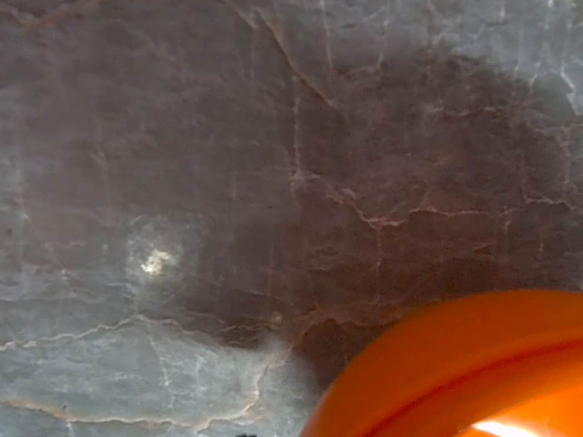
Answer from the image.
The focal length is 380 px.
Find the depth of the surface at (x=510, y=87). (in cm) Approx. 9.6 centimetres.
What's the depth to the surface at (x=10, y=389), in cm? Approx. 12.3 centimetres.
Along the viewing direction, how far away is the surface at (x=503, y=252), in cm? Approx. 10.9 centimetres.
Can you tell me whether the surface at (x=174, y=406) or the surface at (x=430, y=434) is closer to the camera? The surface at (x=430, y=434).
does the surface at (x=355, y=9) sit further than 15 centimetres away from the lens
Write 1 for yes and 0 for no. 0
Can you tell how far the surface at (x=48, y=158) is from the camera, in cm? Approx. 10.4 centimetres.
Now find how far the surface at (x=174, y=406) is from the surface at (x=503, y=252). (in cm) Approx. 11.5 centimetres.
